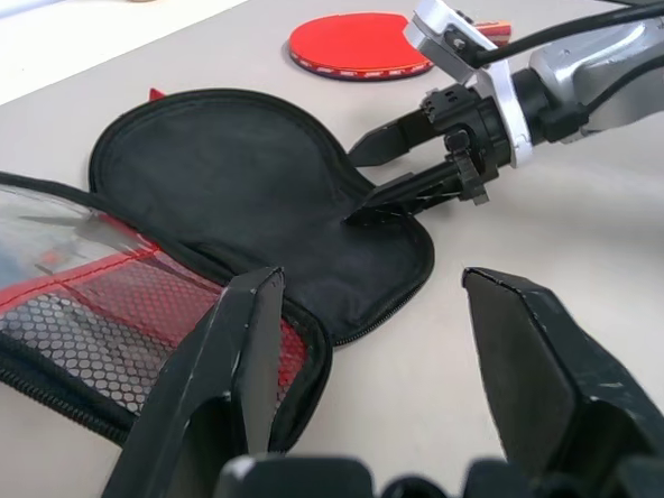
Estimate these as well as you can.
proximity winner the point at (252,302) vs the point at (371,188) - the point at (252,302)
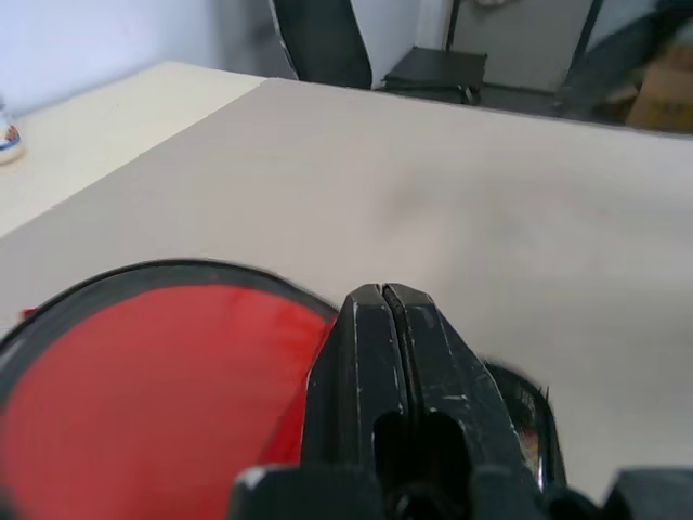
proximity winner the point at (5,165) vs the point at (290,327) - the point at (290,327)
